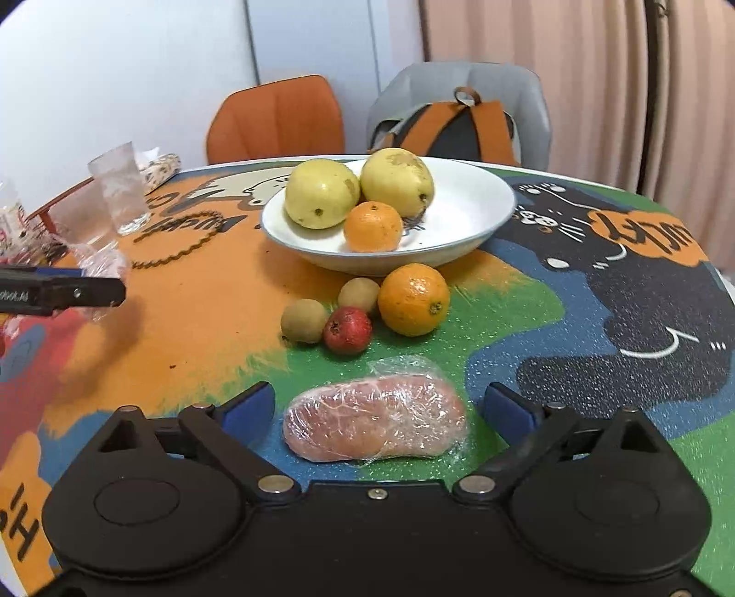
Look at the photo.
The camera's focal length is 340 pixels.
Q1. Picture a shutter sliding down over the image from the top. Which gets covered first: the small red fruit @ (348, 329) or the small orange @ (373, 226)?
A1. the small orange

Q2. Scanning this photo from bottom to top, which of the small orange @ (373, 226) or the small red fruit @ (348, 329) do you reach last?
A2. the small orange

